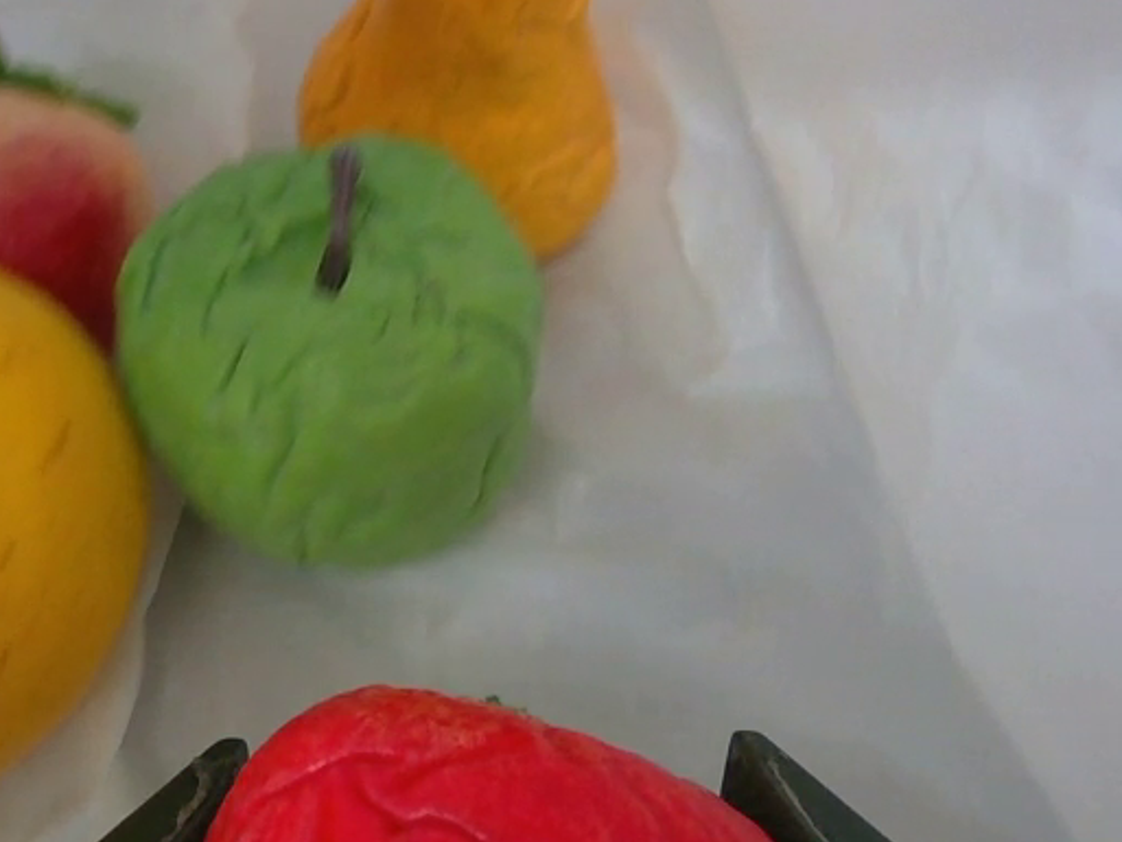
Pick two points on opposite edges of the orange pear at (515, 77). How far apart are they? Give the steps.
Real span: about 5.9 cm
Endpoints: (358, 2), (612, 124)
Span in pixels = sqrt((612 - 358)^2 + (124 - 2)^2) = 282 px
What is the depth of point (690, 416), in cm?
18.1
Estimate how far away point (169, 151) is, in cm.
22.4
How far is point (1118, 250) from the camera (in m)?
0.219
